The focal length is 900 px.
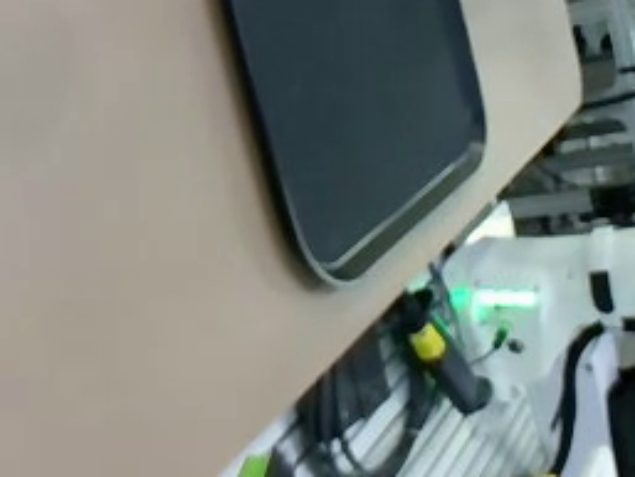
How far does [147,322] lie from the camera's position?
44.6 centimetres

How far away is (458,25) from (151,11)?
39.9 cm

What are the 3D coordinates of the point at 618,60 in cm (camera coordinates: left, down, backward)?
(-85.1, -50.0, -241.9)

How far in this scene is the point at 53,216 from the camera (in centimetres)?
39.9

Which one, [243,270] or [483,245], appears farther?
[483,245]

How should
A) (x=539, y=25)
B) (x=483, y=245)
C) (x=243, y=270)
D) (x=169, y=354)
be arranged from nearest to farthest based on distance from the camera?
(x=169, y=354), (x=243, y=270), (x=539, y=25), (x=483, y=245)

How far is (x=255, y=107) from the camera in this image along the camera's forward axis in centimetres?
52.6

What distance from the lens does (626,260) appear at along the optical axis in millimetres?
1022

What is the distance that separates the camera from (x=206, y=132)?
49.8 centimetres

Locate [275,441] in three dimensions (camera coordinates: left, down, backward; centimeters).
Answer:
(3.9, 17.3, -76.0)

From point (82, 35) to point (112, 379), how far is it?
0.16m

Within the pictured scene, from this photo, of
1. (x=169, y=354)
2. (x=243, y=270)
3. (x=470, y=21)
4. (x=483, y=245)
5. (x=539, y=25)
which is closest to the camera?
(x=169, y=354)

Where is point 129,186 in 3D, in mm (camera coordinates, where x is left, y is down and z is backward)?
(94, -24, -444)

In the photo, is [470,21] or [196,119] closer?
[196,119]

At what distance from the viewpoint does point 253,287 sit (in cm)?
52.3

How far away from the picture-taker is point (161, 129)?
467mm

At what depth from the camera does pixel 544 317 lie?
1074mm

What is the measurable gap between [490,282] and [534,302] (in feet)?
0.21

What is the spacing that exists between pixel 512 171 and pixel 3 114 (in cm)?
61.2

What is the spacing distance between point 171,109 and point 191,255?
77mm

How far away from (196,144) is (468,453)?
724 millimetres

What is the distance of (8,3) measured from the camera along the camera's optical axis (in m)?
0.38
